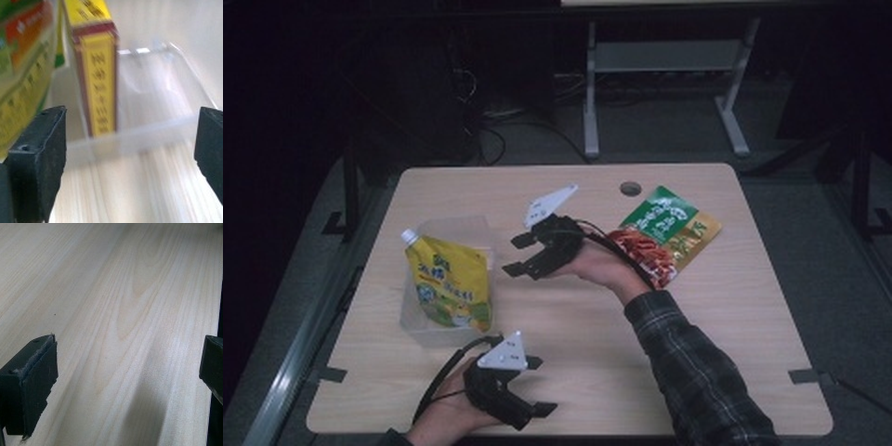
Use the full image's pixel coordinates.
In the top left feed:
how far away is the slim yellow-and-red box at (95, 58) from the spot at (31, 60)
Roughly is fine. Reply in plain English. Answer: About 2 in, straight-line.
How far does the camera sit from the slim yellow-and-red box at (95, 58)? Roughly is fine. Reply in plain English. Answer: About 5 in.
At what distance from the camera does the spot at (206, 4) appear? Roughly is fine. Reply in plain English. Answer: Its depth is about 10 in.
Along the viewing direction, how far away is the spot at (133, 187)? Roughly is fine. Reply in plain English. Answer: It's about 8 in away.
Seen from the camera, which is farther off, the spot at (204, 215) or the spot at (133, 95)? Reply in plain English. Answer: Farther: the spot at (133, 95)
